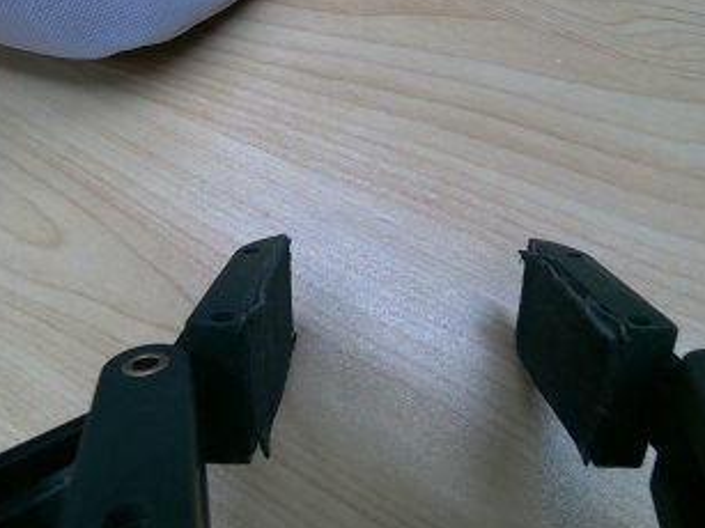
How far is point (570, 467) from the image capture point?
94 millimetres

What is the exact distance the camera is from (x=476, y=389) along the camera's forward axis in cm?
10.1

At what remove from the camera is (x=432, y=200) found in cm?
12.5

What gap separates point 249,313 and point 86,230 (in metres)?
0.074

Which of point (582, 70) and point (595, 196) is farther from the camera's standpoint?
point (582, 70)

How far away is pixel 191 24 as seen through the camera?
0.478 feet

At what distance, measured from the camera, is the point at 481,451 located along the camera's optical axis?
95mm

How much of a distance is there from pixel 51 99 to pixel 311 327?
10.5 cm

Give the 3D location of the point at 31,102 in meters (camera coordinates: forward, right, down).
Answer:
(0.145, -0.092, -0.047)

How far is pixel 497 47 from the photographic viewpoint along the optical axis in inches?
6.06

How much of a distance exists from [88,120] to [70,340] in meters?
0.067

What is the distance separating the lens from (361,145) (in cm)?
13.5

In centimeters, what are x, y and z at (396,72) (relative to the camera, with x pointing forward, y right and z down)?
(14.9, 1.3, -5.7)

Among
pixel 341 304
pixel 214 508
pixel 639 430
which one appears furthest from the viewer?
pixel 341 304

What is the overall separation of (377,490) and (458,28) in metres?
0.138

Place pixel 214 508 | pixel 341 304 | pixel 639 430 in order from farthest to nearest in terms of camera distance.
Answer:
pixel 341 304 → pixel 214 508 → pixel 639 430

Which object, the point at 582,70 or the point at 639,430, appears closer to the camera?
the point at 639,430

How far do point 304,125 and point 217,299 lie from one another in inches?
3.10

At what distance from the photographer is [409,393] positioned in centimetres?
10.1

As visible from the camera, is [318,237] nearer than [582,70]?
Yes

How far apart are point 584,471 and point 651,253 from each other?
2.17 inches

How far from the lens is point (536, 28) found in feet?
0.518

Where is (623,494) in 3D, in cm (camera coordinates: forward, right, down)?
(9.1, 5.0, 4.3)
